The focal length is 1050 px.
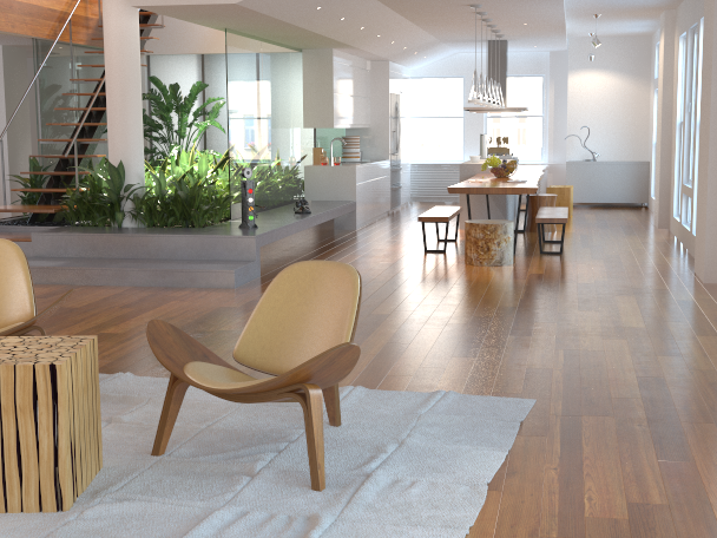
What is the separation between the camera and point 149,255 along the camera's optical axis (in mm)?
9279

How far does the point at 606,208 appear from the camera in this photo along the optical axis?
1651 centimetres

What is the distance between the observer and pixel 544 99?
1771 centimetres

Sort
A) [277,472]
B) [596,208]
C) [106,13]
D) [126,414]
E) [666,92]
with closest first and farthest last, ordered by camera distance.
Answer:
[277,472]
[126,414]
[106,13]
[666,92]
[596,208]

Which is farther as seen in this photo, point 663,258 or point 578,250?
point 578,250

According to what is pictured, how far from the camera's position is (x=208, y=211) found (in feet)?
32.1

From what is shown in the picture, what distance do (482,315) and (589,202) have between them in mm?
10028

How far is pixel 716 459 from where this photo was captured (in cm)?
406

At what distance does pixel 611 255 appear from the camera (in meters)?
10.5

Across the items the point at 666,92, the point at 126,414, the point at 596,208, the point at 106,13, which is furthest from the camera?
the point at 596,208

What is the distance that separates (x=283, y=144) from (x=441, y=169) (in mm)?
6034

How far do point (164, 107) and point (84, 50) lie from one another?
1.15m

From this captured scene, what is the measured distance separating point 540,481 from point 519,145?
47.5 feet

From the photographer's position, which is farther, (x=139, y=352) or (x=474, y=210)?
(x=474, y=210)

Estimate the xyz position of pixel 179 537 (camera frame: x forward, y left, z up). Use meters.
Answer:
(3.32, 0.57, -0.85)

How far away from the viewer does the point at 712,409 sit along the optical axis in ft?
15.6

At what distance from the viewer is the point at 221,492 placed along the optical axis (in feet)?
12.3

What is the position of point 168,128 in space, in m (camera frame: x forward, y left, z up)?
(13.44, 2.43, 1.80)

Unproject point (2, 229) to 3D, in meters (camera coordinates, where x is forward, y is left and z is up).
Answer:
(10.15, 3.41, 0.38)

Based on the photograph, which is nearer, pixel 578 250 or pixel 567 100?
pixel 578 250

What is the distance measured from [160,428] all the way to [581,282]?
5298 millimetres

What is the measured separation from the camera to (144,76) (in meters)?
14.2

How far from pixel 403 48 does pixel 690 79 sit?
4.55 meters
